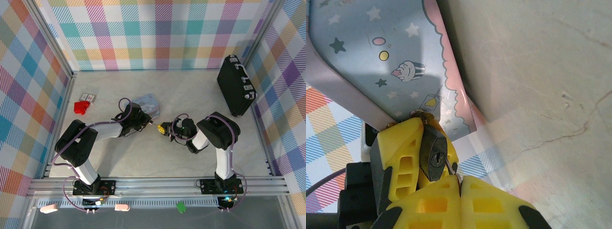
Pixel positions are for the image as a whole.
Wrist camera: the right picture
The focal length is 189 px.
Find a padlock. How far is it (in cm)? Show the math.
Position in the image: (433, 154)
Edge pixels: (430, 180), (436, 129)
Span in pixels = √((436 - 430)² + (180 - 129)²) = 51 px
Real span ≈ 3.8 cm
Distance from the camera = focal length × real span / span in pixels = 189 × 3.8 / 51 = 14.1 cm
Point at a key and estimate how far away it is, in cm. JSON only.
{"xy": [451, 167], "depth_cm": 14.7}
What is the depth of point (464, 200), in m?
0.07
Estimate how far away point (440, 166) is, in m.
0.14
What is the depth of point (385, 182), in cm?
12.5
